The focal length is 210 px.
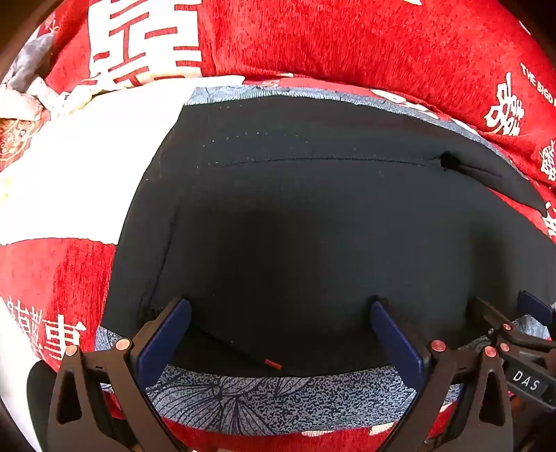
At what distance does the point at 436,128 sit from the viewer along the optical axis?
0.216 metres

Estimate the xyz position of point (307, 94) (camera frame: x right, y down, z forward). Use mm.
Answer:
(37, -187, 234)

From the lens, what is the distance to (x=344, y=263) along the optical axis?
0.436 ft

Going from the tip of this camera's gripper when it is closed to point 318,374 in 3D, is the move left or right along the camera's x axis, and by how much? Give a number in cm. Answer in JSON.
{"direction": "right", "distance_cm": 2.3}

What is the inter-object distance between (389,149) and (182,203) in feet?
0.629

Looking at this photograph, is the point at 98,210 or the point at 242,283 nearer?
the point at 242,283

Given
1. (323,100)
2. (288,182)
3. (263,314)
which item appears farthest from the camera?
(323,100)

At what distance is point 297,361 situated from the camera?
11.0cm

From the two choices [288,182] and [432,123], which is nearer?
[288,182]

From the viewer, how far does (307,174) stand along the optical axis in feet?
0.534

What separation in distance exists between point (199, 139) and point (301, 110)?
4.54 inches

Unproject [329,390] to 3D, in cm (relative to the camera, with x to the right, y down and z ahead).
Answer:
(3.0, 9.0, 10.1)

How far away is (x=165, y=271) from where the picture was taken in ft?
0.435

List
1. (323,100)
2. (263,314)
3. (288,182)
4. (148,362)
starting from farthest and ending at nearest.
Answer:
(323,100)
(288,182)
(263,314)
(148,362)

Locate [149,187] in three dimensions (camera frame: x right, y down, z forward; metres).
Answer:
(-0.118, -0.046, 0.166)

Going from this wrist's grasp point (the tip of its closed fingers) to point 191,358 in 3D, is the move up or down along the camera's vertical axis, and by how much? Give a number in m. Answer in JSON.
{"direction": "down", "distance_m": 0.039}

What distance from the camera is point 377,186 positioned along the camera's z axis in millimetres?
157

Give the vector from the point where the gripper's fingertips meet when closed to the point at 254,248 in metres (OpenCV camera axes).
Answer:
(-0.016, -0.028, 0.008)

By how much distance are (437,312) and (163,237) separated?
209 mm

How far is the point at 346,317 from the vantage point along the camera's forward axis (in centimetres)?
11.9

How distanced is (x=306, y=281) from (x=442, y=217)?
13.3 cm

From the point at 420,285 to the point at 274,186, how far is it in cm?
13.0

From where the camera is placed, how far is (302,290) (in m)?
0.127

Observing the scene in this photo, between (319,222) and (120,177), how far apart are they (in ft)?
0.715

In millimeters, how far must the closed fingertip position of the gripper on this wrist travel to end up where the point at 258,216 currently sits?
54

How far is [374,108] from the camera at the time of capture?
0.744 ft

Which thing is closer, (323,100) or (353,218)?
(353,218)
